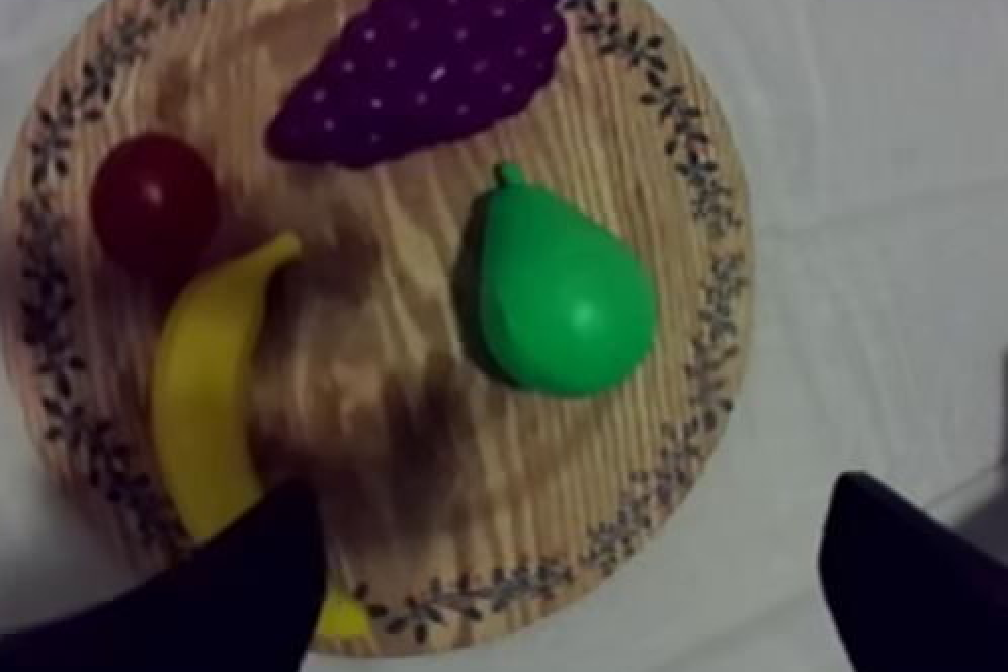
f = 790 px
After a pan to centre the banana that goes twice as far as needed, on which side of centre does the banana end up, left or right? Right
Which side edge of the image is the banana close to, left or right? Left
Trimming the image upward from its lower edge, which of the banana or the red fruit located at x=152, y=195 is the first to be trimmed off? The banana
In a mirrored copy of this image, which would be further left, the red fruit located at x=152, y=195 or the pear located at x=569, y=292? The pear
